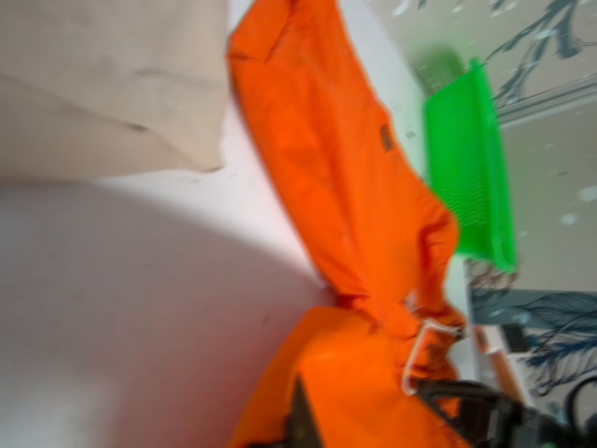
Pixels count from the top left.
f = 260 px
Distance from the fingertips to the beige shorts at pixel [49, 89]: 5.0 inches.
